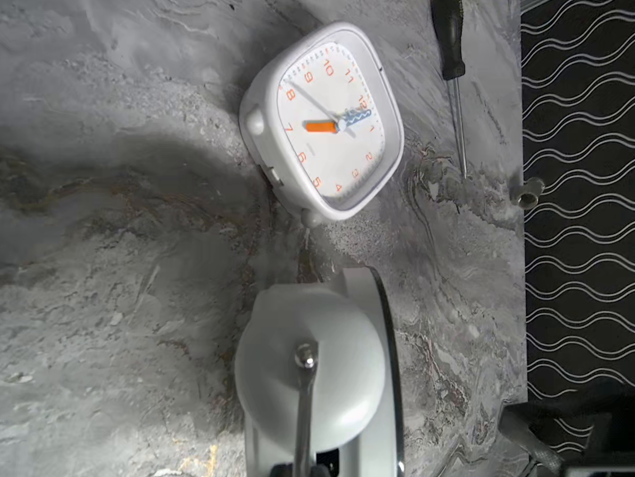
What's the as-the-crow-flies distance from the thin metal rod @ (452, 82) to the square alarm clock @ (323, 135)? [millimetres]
277 millimetres
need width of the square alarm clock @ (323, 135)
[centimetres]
10 centimetres
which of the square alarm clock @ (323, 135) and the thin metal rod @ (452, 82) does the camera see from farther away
the thin metal rod
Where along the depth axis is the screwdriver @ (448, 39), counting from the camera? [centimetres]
36 centimetres
